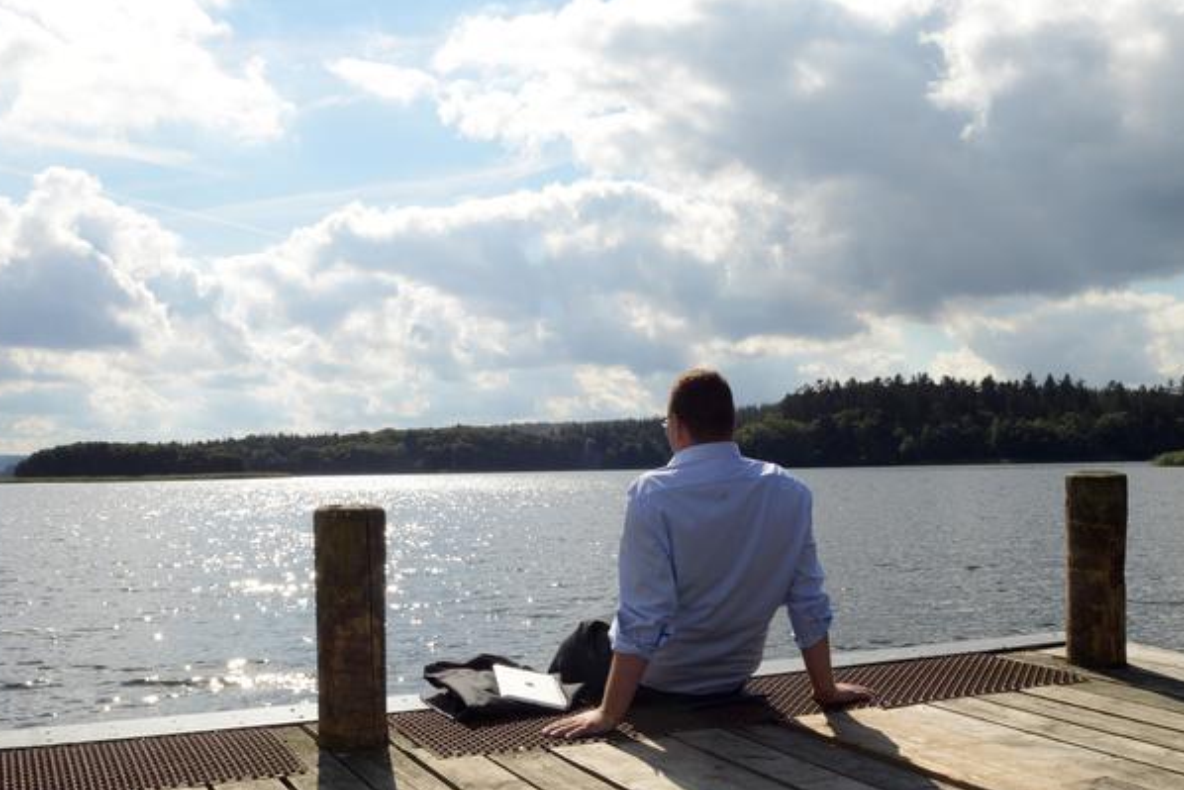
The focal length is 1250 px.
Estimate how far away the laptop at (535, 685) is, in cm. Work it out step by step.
Endpoints: (494, 681), (566, 694)
Real span ≈ 34.5 cm
Span in the image = √((566 - 494)² + (694 - 681)²) = 73 px
Depth = focal length · real span / span in the image = 1250 · 34.5 / 73 = 590.8 cm
